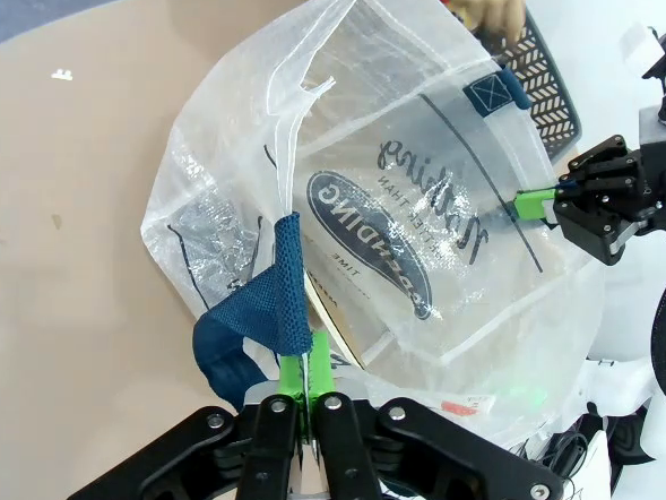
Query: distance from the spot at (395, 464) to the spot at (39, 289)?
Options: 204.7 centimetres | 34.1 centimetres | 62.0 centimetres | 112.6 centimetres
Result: 34.1 centimetres
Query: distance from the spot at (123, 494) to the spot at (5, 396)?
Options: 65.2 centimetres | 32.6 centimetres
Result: 32.6 centimetres
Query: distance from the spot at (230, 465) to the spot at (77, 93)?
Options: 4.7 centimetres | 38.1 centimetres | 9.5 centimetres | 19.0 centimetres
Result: 38.1 centimetres
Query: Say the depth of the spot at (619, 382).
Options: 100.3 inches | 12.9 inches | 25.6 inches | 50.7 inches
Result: 25.6 inches
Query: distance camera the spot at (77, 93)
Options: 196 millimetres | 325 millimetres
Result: 325 millimetres
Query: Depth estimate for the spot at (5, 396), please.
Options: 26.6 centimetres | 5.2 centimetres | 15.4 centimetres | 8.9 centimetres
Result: 26.6 centimetres
